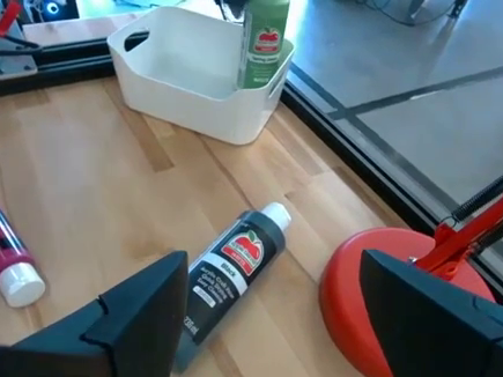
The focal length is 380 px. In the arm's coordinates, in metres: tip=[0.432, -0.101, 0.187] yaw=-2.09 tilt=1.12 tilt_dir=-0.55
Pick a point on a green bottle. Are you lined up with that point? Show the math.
Green bottle: at (264, 42)
Going straight down, the gripper lands: below the picture
Gap right in the picture ≈ 0.013 m
Gap up in the picture ≈ 0.359 m
Picture right, in the arm's axes = (cos(yaw), sin(yaw)) = (cos(-2.09), sin(-2.09)) = (-0.496, -0.868)
Picture up, in the arm's axes = (-sin(yaw), cos(yaw)) = (0.868, -0.496)
Move = gap right * picture right + gap up * picture up = 0.013 * (-0.496, -0.868) + 0.359 * (0.868, -0.496) = (0.305, -0.189) m
New position = tip + move = (0.432, -0.101) + (0.305, -0.189) = (0.737, -0.290) m
Length of the move = sqrt(0.305^2 + (-0.189)^2) = 0.359 m
Lined up (within 0.02 m)? 0.359 >= 0.02, so no
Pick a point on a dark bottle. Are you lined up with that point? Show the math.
Dark bottle: at (230, 274)
Going straight down, the gripper lands: below the picture
Gap right in the picture ≈ -0.015 m
Gap up in the picture ≈ 0.093 m
Picture right, in the arm's axes = (cos(yaw), sin(yaw)) = (cos(-2.09), sin(-2.09)) = (-0.496, -0.868)
Picture up, in the arm's axes = (-sin(yaw), cos(yaw)) = (0.868, -0.496)
Move = gap right * picture right + gap up * picture up = -0.015 * (-0.496, -0.868) + 0.093 * (0.868, -0.496) = (0.088, -0.033) m
New position = tip + move = (0.432, -0.101) + (0.088, -0.033) = (0.520, -0.134) m
Length of the move = sqrt(0.088^2 + (-0.033)^2) = 0.094 m
Lined up (within 0.02 m)? 0.094 >= 0.02, so no
